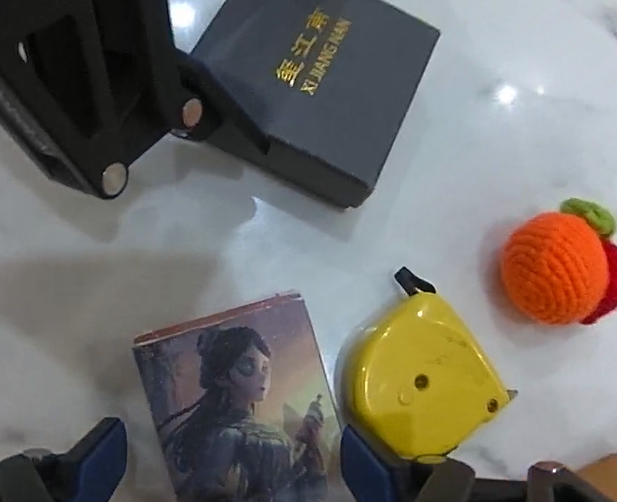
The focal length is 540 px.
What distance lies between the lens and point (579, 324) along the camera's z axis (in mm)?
205

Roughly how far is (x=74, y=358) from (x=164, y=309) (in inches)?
1.44

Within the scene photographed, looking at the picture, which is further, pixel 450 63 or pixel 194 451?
pixel 450 63

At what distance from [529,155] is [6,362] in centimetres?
22.4

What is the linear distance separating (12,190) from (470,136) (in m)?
0.183

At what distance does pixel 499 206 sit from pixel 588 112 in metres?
0.079

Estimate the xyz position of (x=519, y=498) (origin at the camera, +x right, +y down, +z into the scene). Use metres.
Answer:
(0.038, 0.041, 0.081)

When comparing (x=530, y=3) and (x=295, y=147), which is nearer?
(x=295, y=147)

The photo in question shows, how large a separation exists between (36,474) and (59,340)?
4.04 inches

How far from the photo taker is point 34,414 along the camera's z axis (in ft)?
0.536

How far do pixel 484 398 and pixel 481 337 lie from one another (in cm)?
3.2

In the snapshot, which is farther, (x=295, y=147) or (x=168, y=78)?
(x=295, y=147)

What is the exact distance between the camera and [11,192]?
18.1 centimetres

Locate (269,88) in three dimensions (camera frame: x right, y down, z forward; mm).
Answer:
(-12, -53, 170)

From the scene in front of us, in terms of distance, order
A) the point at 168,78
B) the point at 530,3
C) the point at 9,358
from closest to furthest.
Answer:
the point at 168,78, the point at 9,358, the point at 530,3

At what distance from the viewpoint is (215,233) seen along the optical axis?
0.621 ft

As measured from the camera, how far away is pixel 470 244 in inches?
8.00

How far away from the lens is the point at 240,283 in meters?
0.186

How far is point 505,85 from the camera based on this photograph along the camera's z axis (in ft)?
0.734

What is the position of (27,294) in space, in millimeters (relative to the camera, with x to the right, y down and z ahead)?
(-100, 14, 174)

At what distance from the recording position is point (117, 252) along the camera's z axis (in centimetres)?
18.2

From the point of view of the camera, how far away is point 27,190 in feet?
0.598

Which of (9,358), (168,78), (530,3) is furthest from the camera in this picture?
(530,3)
